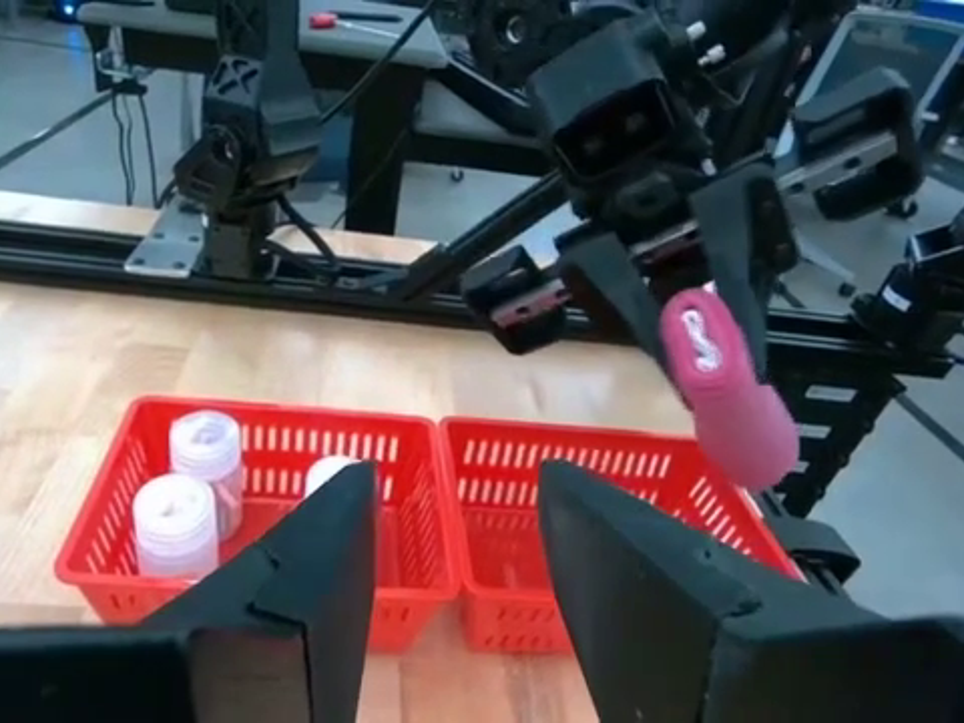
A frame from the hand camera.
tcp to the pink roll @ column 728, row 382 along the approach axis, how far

The pink roll @ column 728, row 382 is 9.7 cm ahead.

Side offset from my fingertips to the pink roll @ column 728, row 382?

Something like 9.5 cm right.

